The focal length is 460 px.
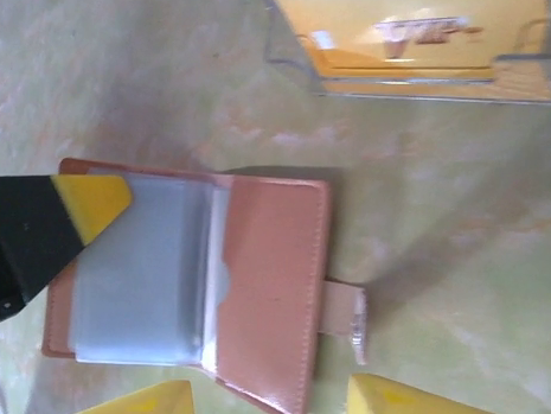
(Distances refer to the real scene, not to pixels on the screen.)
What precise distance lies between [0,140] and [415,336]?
465mm

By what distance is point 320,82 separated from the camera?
0.204 metres

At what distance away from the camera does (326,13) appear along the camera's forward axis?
16.0cm

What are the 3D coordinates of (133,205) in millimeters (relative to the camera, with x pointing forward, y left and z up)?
(233, 73, 1)

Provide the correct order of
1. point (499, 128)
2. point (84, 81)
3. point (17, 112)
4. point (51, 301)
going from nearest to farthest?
point (499, 128) → point (51, 301) → point (84, 81) → point (17, 112)

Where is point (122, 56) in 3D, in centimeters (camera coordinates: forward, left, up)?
(31.6, 10.6, 10.4)

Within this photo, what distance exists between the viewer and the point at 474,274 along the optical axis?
0.519ft

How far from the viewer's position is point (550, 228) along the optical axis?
0.144 metres

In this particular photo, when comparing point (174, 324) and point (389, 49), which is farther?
point (174, 324)

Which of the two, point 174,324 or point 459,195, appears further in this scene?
point 174,324

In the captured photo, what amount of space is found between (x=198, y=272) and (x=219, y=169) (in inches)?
2.18

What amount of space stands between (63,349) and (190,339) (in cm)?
6.5

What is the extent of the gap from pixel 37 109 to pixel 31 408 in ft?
0.870

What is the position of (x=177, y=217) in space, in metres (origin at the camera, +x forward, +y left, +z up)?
(0.238, 0.051, -0.006)

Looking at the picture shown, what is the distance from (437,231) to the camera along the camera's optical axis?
167 mm

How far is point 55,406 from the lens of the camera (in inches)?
14.23

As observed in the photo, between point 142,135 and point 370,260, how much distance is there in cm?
17.8

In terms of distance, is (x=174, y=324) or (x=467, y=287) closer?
(x=467, y=287)

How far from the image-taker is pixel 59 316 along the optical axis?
228 millimetres

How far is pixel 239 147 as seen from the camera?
0.773 feet

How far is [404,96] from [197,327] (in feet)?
0.495

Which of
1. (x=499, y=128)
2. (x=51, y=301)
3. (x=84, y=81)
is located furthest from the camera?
(x=84, y=81)

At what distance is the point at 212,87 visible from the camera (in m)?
0.252
